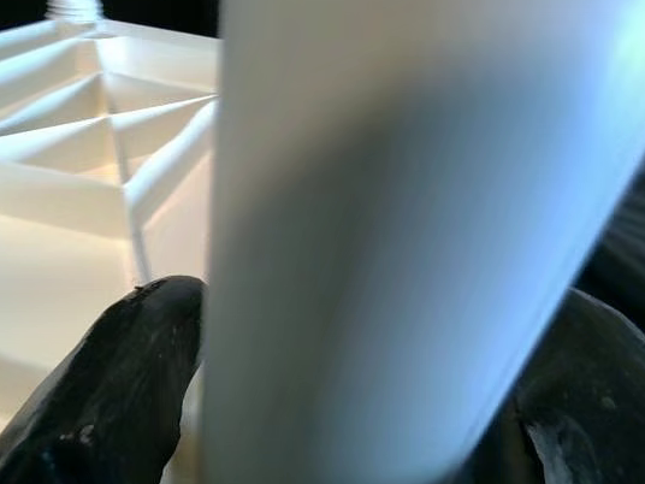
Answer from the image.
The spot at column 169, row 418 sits 7 cm from the camera.
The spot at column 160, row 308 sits 8 cm from the camera.
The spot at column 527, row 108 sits 5 cm from the camera.
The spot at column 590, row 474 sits 6 cm from the camera.
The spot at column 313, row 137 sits 6 cm from the camera.
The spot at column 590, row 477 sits 6 cm from the camera.
